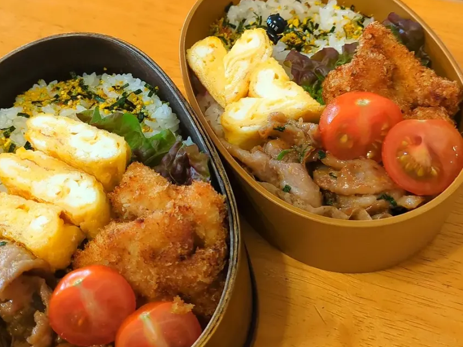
[request] Estimate the distance between the camera and the spot at pixel [150, 122]. In centimeters, please.
[reply] Somewhere near 34.0 cm.
[request] In terms of distance from the camera, by what margin does the spot at pixel [116, 17] exceed the rice with furikake at pixel [92, 108]? In centimeters, please.
[reply] 7.5 cm.
[request] How far apart, point to point, are the rice with furikake at pixel [92, 108] and the fried chicken cutlet at pixel [164, 239]? In centimeters, please.
[reply] 9.5 cm or so.
[request] distance between the rolled omelette slice at pixel [24, 224] and the halved cherry tomato at pixel [91, 305]? In centimeters, please.
[reply] About 4.2 cm apart.
[request] In the actual world, the sliced pork in sauce at pixel [17, 298] is how far from the spot at pixel [200, 258]? In centimeters, please.
[reply] Best guess: 6.7 cm.
